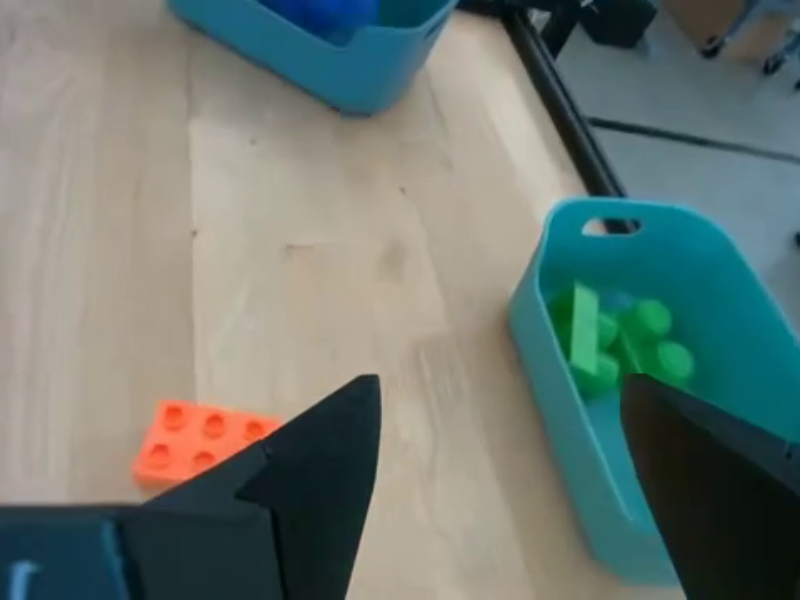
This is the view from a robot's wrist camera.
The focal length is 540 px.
> If the gripper pushed the orange block at pixel x=200, y=432 sideways away from itself, which way would the orange block at pixel x=200, y=432 slide, right or left, from the camera's view?
left
> With a left-right mirroring error, which side of the gripper would the orange block at pixel x=200, y=432 show up on in the camera image, right or left?
right
